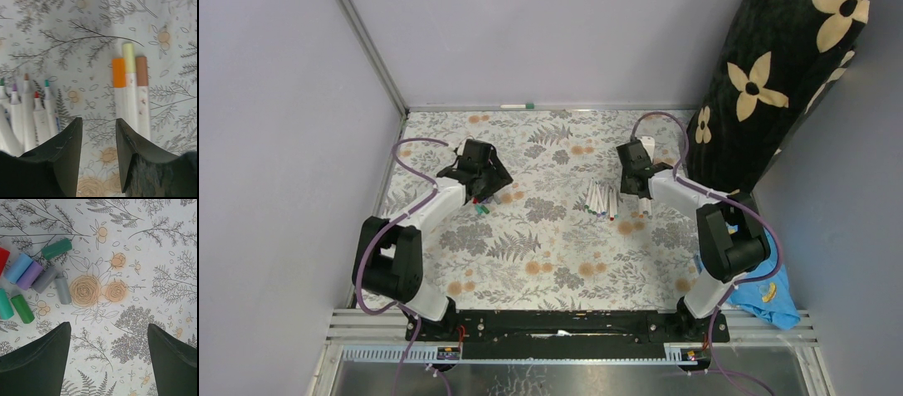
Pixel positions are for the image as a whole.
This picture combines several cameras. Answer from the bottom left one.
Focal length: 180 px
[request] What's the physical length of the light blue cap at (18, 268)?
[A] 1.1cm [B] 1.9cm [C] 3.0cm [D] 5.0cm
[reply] [C] 3.0cm
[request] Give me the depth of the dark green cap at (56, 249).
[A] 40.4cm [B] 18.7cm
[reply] [B] 18.7cm
